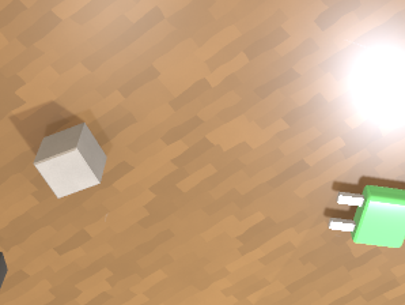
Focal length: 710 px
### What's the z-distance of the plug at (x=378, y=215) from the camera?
45.8 cm

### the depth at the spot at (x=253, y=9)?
39.3 cm

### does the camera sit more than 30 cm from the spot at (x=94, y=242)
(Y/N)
Y

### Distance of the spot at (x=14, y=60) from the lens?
41.9 cm

